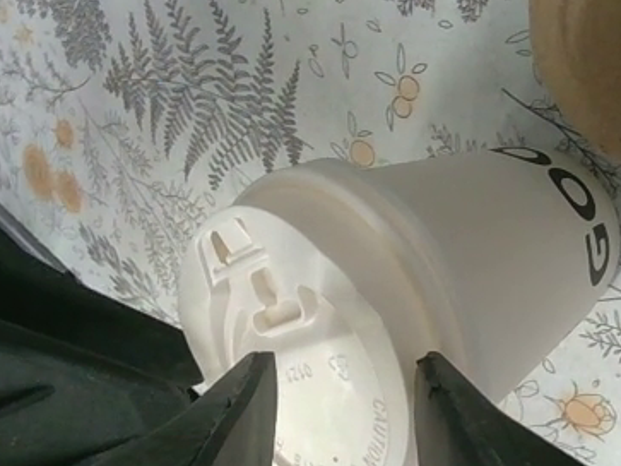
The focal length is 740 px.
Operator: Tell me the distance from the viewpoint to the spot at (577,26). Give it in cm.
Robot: 18.2
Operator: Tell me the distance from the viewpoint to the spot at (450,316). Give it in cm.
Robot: 15.6
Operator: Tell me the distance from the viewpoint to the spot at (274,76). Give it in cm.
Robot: 33.2
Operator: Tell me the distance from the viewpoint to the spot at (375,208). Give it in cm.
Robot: 15.8
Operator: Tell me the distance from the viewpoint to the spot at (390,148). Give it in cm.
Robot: 29.6
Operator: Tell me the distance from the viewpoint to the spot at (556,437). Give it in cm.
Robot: 27.4
